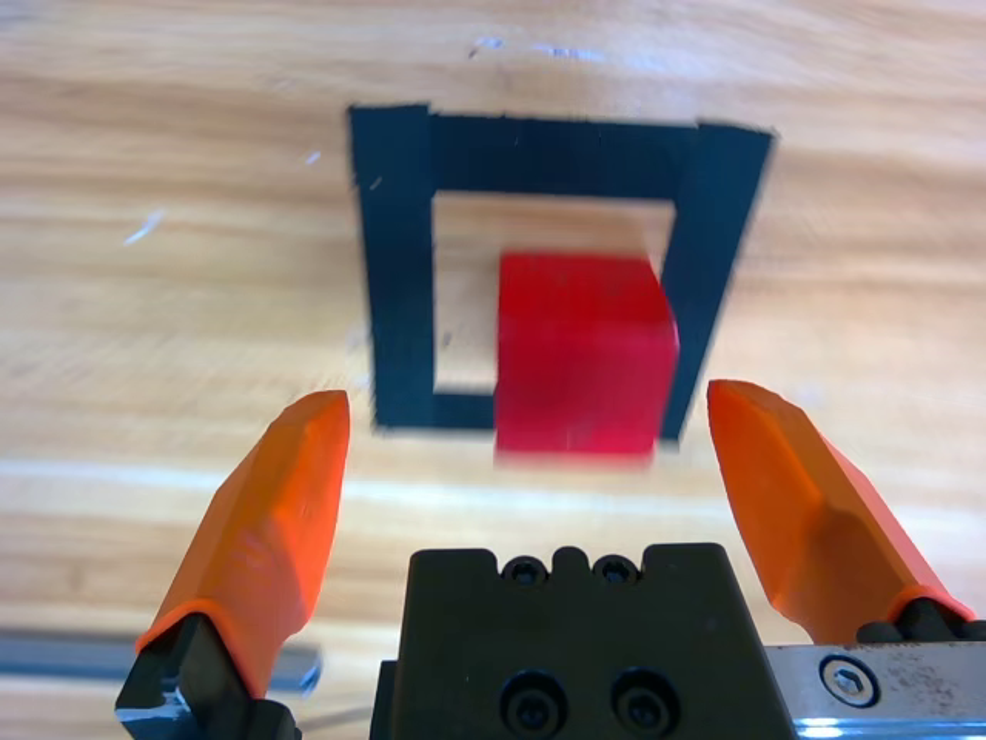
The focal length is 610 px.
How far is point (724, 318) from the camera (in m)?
0.174
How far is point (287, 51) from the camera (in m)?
0.137
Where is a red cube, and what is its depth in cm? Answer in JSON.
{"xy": [587, 332], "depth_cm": 13.2}
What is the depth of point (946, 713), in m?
0.066
